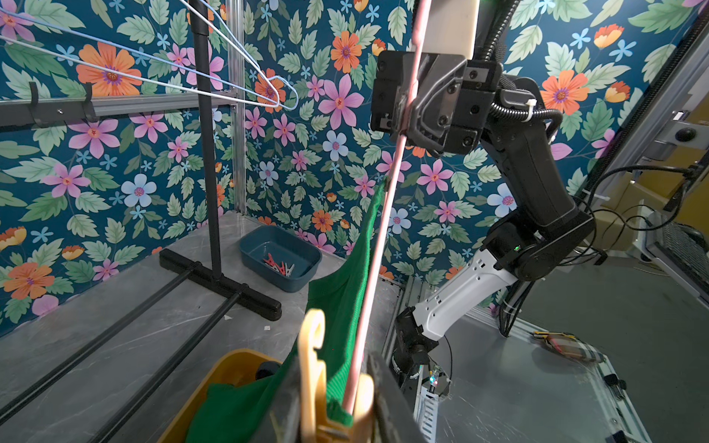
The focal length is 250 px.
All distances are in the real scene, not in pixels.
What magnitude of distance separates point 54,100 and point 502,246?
84.0cm

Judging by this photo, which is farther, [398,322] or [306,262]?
[306,262]

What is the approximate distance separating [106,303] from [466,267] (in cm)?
82.1

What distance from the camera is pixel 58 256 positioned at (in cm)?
52.0

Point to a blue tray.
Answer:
(301, 247)

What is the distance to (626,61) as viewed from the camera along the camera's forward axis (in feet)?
1.63

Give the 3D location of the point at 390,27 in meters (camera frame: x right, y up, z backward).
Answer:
(0.083, 0.431, -0.603)

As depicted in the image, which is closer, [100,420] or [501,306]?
[100,420]

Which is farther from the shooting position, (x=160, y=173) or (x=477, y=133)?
(x=160, y=173)

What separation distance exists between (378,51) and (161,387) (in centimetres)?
84.0

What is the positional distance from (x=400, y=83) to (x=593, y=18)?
21.32 inches

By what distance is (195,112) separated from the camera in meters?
0.72

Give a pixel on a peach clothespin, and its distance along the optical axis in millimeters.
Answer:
[312, 370], 67 millimeters

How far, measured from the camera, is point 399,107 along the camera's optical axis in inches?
6.96

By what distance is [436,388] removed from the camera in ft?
1.89

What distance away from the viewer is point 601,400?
668 millimetres

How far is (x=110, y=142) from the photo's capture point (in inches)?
21.51

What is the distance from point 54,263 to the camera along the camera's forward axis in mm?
517

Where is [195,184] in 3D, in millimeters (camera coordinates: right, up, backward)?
(-527, 115, -801)
